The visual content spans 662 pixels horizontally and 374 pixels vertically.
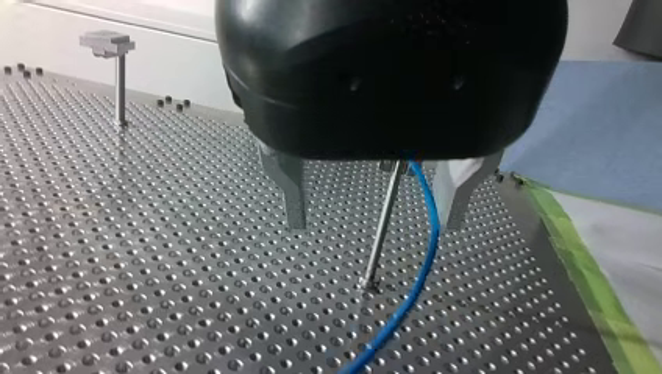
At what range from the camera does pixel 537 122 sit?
3.302ft

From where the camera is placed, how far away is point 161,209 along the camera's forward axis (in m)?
0.445

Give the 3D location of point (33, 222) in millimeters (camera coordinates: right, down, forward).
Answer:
(-248, 17, 389)

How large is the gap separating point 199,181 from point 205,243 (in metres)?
0.126

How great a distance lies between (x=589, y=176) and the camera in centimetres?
89.9

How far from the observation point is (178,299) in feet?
1.107

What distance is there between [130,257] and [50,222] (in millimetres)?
83

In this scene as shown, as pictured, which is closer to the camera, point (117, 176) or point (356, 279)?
point (356, 279)

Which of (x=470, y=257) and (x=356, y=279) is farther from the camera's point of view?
(x=470, y=257)

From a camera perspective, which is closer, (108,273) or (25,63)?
(108,273)

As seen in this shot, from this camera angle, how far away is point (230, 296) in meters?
0.351

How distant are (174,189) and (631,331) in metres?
0.446

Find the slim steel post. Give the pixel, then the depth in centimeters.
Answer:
(381, 226), 37.5 centimeters

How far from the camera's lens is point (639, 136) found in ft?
3.125

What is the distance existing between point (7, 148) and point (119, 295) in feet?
0.924

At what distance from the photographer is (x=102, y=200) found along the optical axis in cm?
43.9

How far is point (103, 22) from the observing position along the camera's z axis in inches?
46.09

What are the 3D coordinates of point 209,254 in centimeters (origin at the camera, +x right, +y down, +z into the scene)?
(-10.5, 4.4, 39.3)

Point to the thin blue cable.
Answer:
[425,275]
